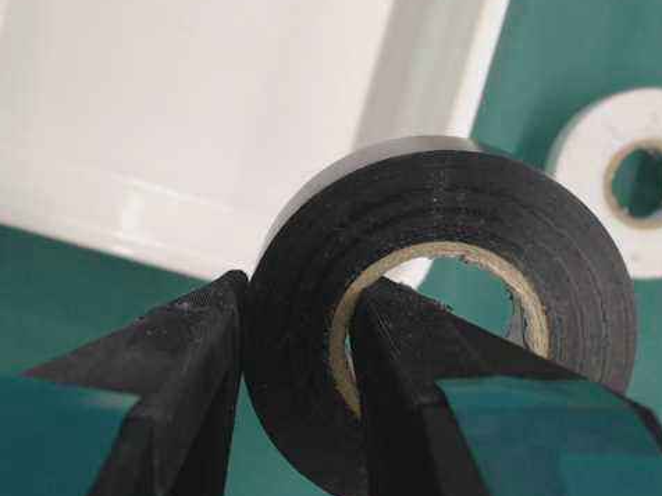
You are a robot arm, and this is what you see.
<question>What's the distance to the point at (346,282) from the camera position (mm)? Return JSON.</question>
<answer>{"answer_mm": 142}</answer>
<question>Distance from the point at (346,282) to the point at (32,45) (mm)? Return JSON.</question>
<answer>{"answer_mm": 279}</answer>
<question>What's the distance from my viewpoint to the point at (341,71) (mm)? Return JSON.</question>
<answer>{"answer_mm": 376}</answer>
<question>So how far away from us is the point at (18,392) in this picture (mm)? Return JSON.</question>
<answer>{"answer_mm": 91}</answer>
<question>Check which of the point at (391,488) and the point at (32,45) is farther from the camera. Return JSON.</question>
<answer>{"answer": "point at (32,45)"}</answer>
